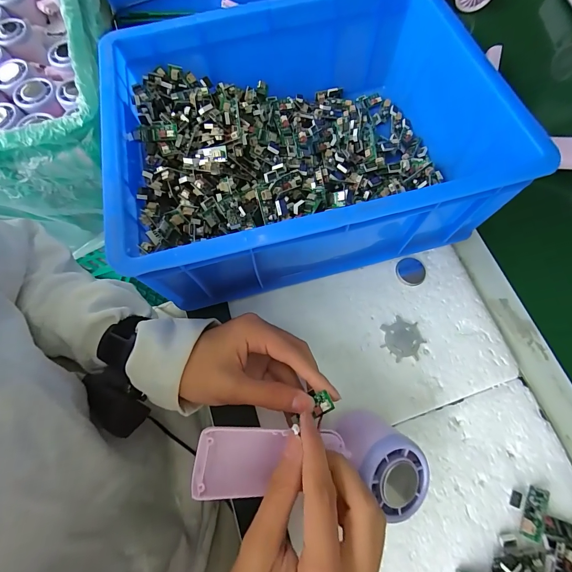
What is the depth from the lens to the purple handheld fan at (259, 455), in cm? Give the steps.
Edge pixels: (197, 446), (429, 472)
True size across the line of sight ≈ 17.3 cm
Apparent size = √((429 − 197)² + (472 − 446)²) = 233 px
Focal length ≈ 320 px
Distance from the camera = focal length × true size / apparent size = 320 × 17.3 / 233 = 23.8 cm
